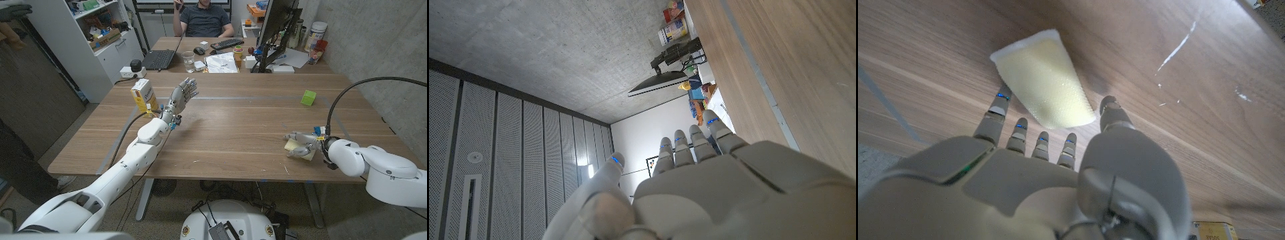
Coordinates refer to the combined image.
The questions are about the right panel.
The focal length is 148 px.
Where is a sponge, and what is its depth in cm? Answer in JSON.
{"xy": [1048, 79], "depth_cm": 14.1}
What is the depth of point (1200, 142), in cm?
19.5
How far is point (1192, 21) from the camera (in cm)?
10.0
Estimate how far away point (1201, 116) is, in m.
0.162
